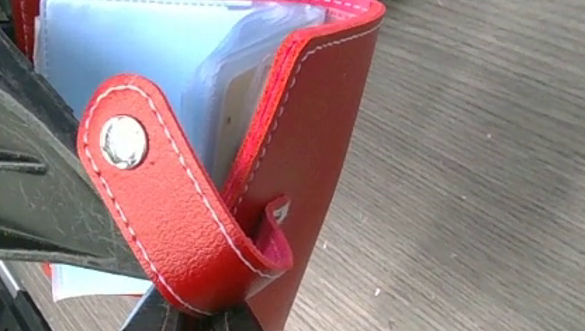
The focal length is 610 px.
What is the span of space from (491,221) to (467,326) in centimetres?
4.2

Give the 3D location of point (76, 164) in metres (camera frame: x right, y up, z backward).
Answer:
(-0.045, 0.000, -0.124)

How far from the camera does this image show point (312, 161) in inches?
5.16

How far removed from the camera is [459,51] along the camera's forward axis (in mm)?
271

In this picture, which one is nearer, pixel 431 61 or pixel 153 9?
pixel 153 9

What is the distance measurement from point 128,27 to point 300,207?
0.054 metres

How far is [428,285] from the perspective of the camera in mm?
255

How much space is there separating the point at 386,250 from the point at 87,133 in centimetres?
18.3

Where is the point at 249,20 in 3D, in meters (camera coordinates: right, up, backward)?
(-0.009, 0.029, -0.126)

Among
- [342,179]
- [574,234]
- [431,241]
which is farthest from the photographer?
[342,179]

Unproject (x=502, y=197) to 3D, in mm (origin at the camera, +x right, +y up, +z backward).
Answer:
(80, -13, -246)

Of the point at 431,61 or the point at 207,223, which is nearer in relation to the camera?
the point at 207,223

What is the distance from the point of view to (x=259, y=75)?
12.5cm

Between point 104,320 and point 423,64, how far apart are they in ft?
0.807

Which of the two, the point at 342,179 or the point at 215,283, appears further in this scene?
the point at 342,179

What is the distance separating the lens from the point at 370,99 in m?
0.291

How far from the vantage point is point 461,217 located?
0.254 metres

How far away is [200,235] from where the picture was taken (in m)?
0.107

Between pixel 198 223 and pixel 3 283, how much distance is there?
1.367 ft

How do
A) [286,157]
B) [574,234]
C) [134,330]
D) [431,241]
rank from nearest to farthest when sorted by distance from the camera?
[134,330]
[286,157]
[574,234]
[431,241]

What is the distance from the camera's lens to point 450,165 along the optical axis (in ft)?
0.859

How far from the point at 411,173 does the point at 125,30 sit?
167 millimetres

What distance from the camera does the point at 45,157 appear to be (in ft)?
0.432
